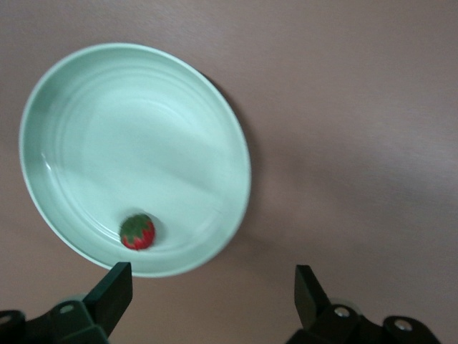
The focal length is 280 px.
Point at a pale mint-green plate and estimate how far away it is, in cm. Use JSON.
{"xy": [215, 122], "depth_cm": 22.4}
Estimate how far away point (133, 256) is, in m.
0.265
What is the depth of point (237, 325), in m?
0.291
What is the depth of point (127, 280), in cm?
14.5
